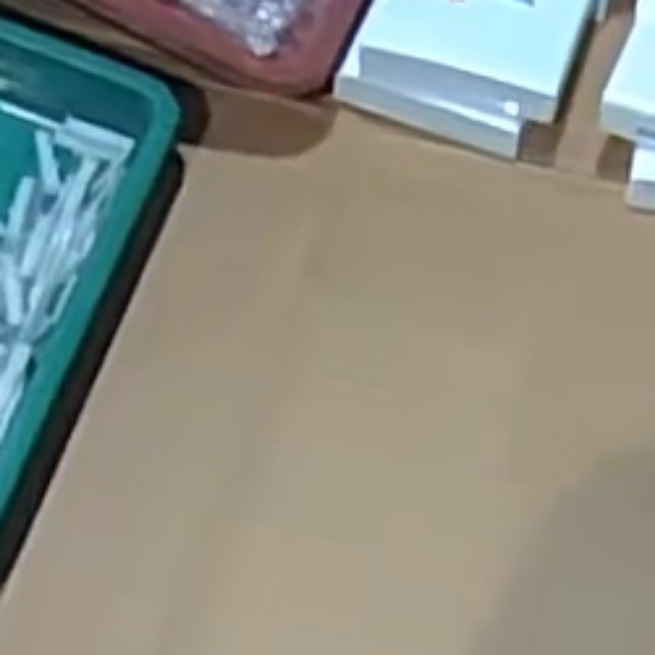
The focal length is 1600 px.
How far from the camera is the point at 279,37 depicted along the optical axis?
701 mm

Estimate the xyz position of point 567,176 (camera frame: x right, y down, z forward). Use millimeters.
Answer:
(101, -63, 670)

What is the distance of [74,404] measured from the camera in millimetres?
611

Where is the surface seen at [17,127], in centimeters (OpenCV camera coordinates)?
(-12.9, -8.3, 66.8)

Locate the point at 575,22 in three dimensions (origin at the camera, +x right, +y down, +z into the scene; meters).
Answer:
(0.105, -0.129, 0.668)

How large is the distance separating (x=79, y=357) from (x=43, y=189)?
3.10 inches

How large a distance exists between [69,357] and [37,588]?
94 mm

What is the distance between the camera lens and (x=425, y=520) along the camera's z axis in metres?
0.579

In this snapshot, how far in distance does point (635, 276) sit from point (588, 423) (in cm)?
7.2

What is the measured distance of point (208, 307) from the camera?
621mm

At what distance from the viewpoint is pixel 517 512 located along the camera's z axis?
1.910 ft

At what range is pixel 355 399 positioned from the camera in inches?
23.85

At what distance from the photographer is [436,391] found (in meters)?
0.609

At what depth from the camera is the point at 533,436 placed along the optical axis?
23.60 inches

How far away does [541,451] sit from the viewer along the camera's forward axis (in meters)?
0.595

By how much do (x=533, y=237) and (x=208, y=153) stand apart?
14.1 cm

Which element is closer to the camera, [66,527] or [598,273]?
[66,527]

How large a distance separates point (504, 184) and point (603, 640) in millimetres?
198

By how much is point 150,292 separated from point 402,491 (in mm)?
125
